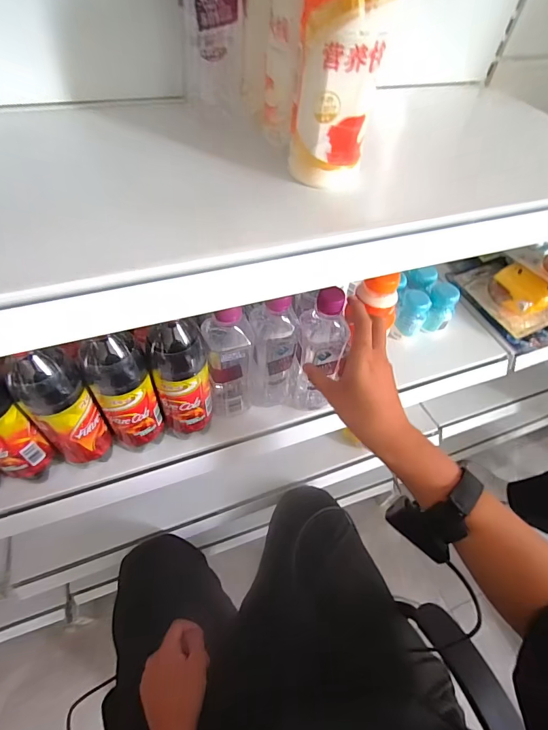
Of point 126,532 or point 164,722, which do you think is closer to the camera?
point 164,722

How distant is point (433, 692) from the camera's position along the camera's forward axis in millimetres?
519

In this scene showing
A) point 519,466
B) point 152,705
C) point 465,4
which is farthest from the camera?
point 519,466

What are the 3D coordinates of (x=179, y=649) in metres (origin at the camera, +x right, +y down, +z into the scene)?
(-0.123, 0.370, 0.492)

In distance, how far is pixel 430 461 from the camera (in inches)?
14.44

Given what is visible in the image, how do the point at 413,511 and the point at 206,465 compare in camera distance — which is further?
the point at 206,465

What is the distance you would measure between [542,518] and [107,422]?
1208 millimetres

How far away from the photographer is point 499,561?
34.7cm

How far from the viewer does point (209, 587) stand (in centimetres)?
66.2

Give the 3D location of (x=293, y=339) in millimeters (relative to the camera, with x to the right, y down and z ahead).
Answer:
(23, -30, 452)

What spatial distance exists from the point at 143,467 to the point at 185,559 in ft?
0.900

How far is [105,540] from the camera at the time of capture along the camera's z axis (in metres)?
0.707

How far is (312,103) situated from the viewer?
0.297m

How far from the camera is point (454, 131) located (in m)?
0.634

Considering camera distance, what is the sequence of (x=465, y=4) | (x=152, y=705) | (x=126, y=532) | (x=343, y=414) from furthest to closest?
(x=126, y=532), (x=465, y=4), (x=152, y=705), (x=343, y=414)

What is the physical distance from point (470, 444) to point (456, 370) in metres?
0.714

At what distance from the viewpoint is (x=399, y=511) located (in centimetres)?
40.6

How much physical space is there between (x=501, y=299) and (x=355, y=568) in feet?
1.685

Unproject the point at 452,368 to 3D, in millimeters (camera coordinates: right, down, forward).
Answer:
(323, 7, 684)

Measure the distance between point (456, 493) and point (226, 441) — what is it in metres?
0.288

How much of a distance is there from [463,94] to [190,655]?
905 mm

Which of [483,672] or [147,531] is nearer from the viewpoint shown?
[483,672]

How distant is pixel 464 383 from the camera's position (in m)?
0.677
